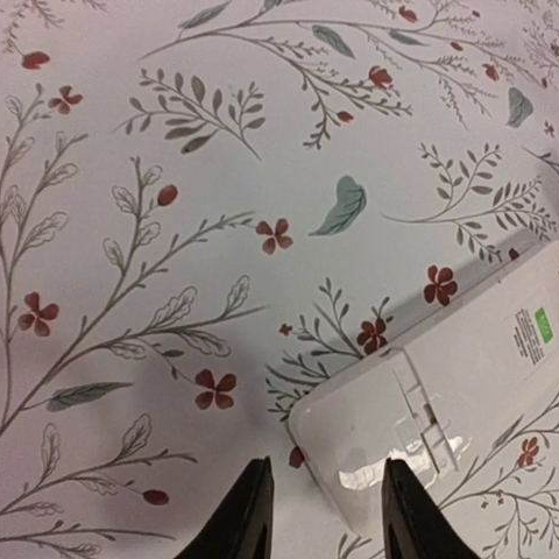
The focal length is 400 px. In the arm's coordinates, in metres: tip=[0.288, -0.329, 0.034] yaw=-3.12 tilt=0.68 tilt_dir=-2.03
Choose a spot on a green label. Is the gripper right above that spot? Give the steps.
Green label: at (542, 317)
Where the gripper would land: (303, 456)
Gap right in the image ~ 0.102 m
Gap up in the image ~ 0.044 m
Image right, in the arm's axes = (cos(yaw), sin(yaw)) = (cos(-3.12), sin(-3.12)) = (-1.000, -0.022)
Image up, in the arm's axes = (-sin(yaw), cos(yaw)) = (0.022, -1.000)
Move = gap right * image right + gap up * image up = 0.102 * (-1.000, -0.022) + 0.044 * (0.022, -1.000) = (-0.101, -0.046) m
Target = tip + move = (0.288, -0.329) + (-0.101, -0.046) = (0.187, -0.375) m
Distance to move = sqrt((-0.101)**2 + (-0.046)**2) = 0.111 m
Lined up (within 0.02 m)? 0.111 >= 0.02, so no
